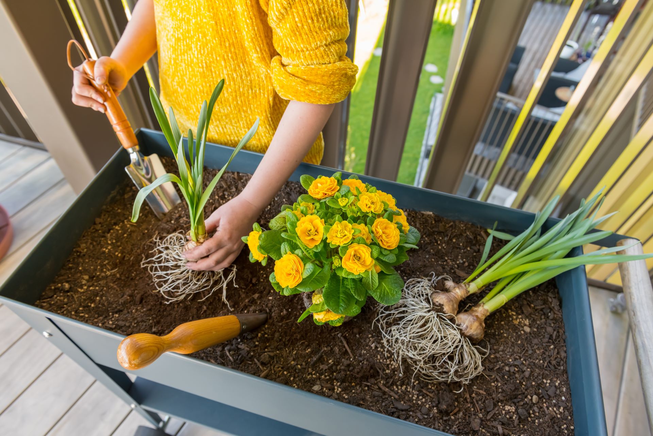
range to the hand trowel (cm): 63.5
sensor-to-yellow primrose plant at (337, 247) distance (cm): 52.1
depth reading for the spot at (561, 355) (cm): 56.7
the spot at (50, 282) depth value (cm): 60.7
the spot at (82, 243) z distance from camera (cm): 65.2
camera depth of the spot at (285, 337) (cm): 57.9
the yellow primrose plant at (337, 247) to the hand trowel at (130, 144) straight line (cm): 34.2
